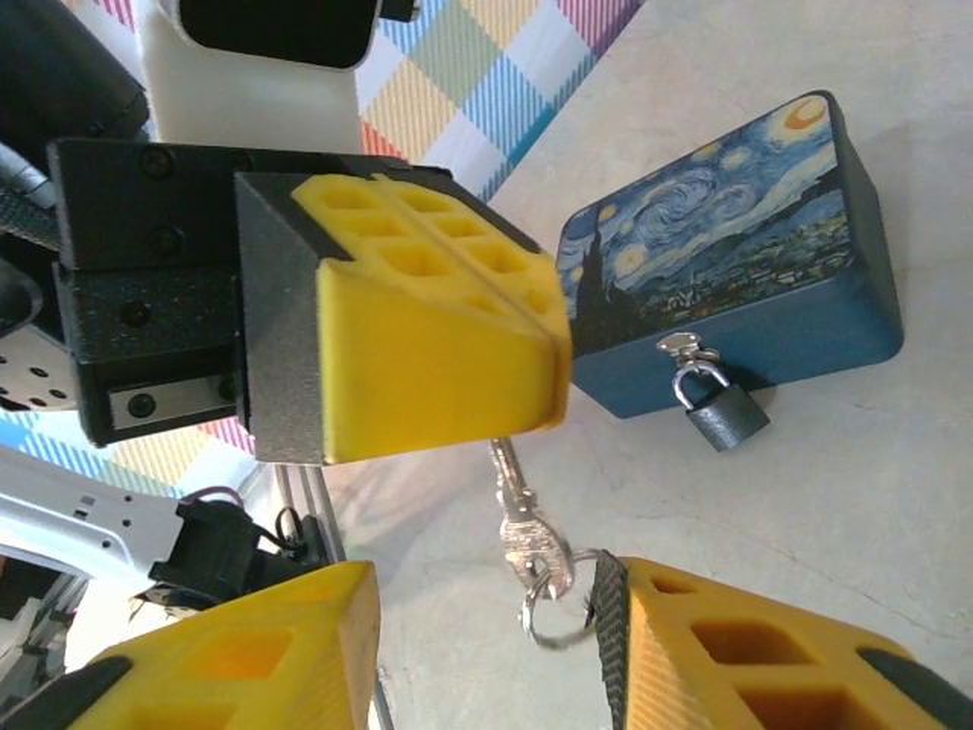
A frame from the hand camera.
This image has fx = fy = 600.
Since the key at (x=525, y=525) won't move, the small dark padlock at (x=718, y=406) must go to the left in the image to meet it.
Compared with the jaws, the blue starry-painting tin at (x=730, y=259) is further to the right in the image.
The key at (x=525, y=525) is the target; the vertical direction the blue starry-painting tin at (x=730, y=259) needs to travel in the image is down.
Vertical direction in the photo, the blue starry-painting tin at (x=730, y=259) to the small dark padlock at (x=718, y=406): down.
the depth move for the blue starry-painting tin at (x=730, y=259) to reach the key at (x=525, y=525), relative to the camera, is closer
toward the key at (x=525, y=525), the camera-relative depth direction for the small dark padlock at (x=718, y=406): closer
